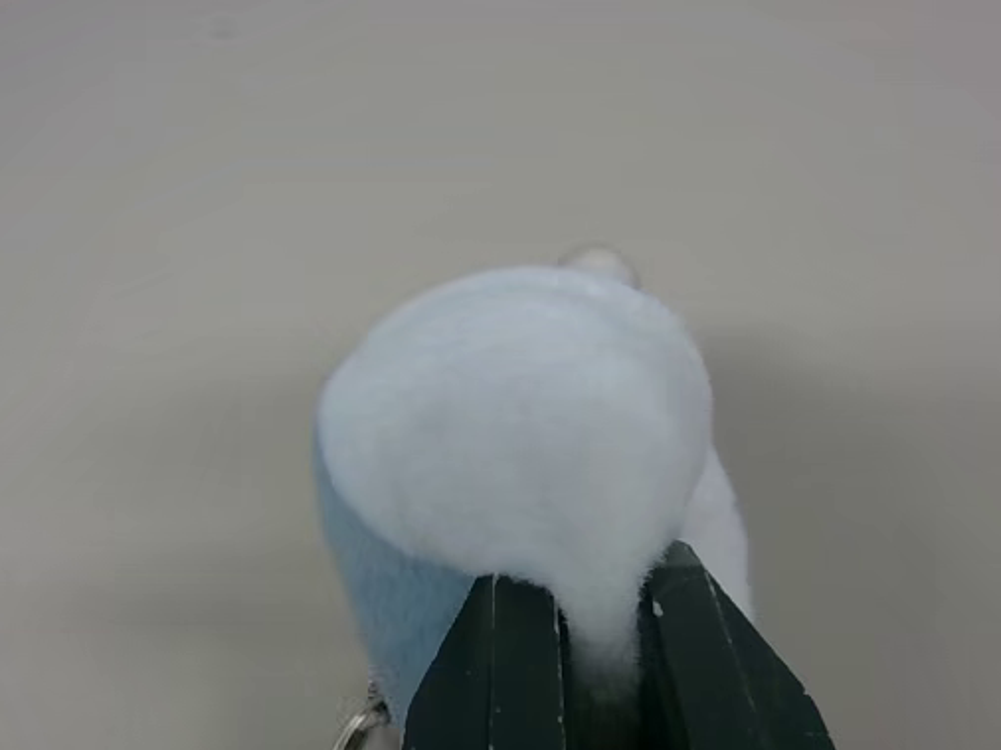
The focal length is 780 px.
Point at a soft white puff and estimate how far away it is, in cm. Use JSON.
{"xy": [515, 426], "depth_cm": 8.0}
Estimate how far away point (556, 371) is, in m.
0.081
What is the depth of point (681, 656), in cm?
6.7
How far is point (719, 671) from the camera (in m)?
0.066
